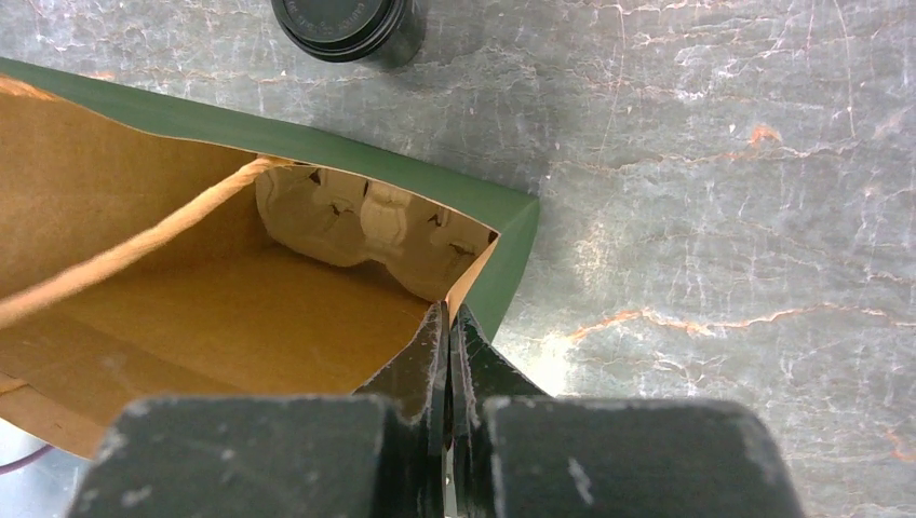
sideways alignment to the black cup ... left 2.0 inches
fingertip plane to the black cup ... 7.9 inches
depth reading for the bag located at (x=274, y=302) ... 11.0 inches
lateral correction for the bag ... left 4.2 inches
